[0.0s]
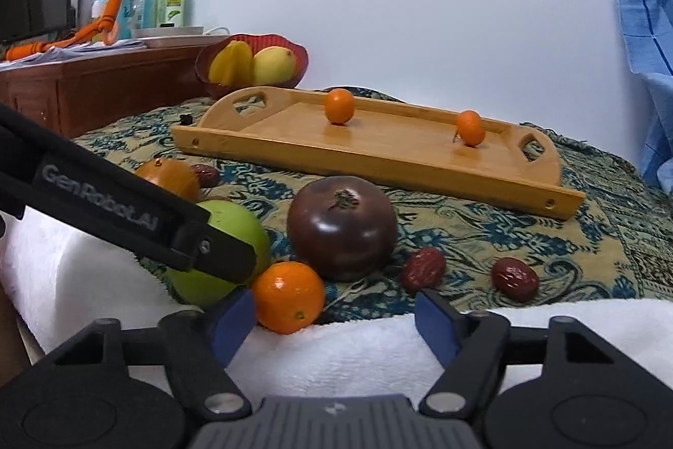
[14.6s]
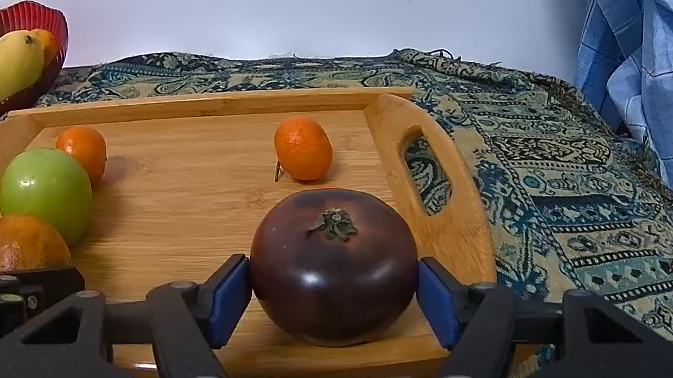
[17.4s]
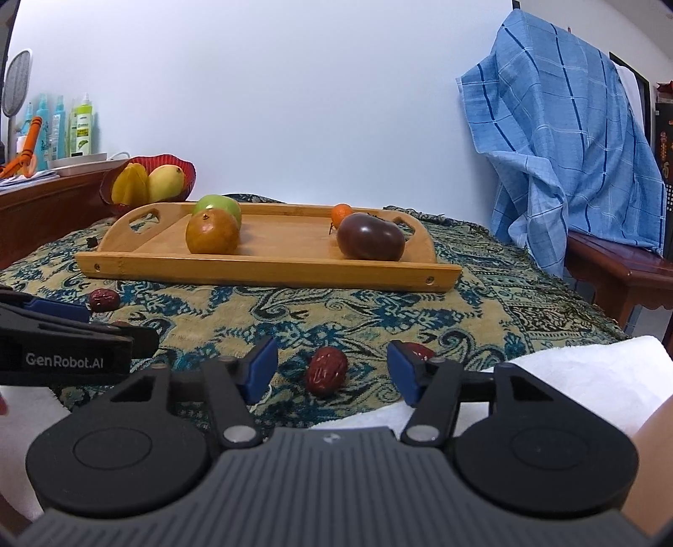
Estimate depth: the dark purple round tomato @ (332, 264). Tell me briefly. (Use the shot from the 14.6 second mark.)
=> The dark purple round tomato @ (332, 264) appears at a camera distance of 5.0 inches.
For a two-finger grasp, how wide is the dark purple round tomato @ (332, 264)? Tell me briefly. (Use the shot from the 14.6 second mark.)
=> The dark purple round tomato @ (332, 264) is approximately 2.1 inches in width.
